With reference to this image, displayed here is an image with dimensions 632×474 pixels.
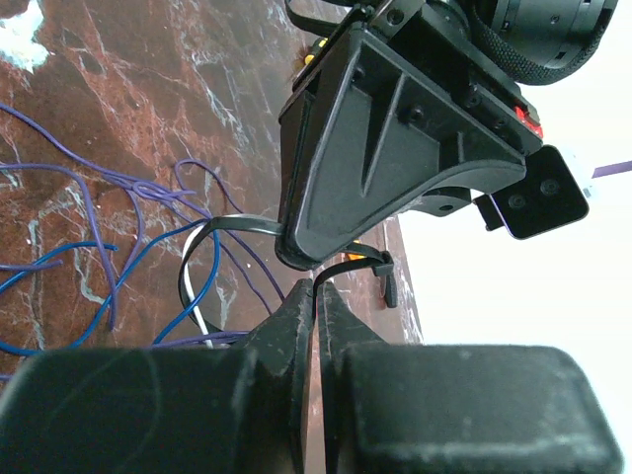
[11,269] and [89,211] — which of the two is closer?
[11,269]

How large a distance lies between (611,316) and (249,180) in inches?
23.90

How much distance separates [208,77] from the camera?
288 mm

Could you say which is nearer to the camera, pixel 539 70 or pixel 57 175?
pixel 57 175

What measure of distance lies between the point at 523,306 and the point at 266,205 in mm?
531

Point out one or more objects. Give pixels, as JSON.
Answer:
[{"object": "black zip tie", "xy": [232, 223]}]

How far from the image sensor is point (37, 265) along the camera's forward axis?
0.149 meters

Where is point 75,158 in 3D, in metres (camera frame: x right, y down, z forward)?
(-0.111, -0.037, 0.175)

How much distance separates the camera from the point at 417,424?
3.5 cm

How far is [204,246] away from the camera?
24.1 centimetres

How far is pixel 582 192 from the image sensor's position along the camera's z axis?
0.189 meters

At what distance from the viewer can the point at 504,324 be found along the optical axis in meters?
0.660

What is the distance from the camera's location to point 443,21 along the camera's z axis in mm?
150

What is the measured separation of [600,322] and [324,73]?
0.661 meters

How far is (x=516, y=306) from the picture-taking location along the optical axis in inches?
25.75

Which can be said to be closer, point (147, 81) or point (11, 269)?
point (11, 269)

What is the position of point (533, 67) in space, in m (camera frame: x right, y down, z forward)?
(0.119, -0.095, 0.211)

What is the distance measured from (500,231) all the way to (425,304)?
18.7 centimetres
